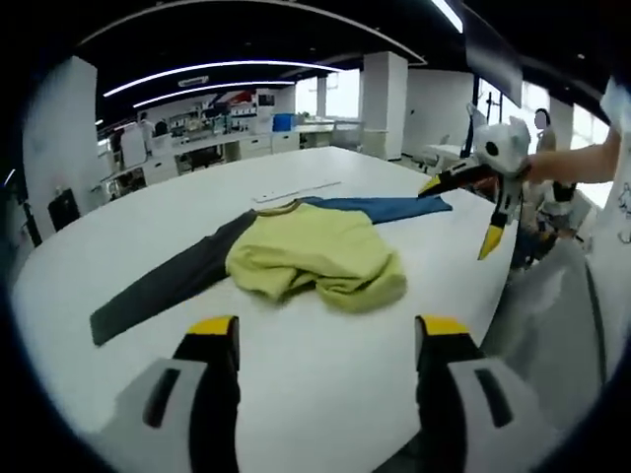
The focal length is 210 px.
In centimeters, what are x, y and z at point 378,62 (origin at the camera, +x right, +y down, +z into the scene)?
(119.1, -377.1, 340.6)

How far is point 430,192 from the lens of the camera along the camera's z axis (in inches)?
12.00

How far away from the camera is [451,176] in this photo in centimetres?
28.2

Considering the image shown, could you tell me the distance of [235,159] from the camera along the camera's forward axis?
242.5cm

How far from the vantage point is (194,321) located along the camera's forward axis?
231mm

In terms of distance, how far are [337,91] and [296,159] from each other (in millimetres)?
5913

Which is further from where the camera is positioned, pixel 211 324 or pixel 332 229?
pixel 332 229

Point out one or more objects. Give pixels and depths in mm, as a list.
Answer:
- white tabletop [325, 394]: 169 mm

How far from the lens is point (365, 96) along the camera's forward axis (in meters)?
4.082

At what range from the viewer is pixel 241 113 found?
5170 mm

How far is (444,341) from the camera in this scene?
0.075 metres

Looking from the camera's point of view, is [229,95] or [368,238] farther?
[229,95]

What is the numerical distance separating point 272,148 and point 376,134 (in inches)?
92.16

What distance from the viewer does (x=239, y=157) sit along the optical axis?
2.289m

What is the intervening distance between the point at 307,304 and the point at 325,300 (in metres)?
0.027

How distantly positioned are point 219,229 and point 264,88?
25.370ft

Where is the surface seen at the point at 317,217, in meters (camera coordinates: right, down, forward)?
(-0.016, -0.031, 0.471)

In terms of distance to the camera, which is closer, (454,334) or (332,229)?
(454,334)
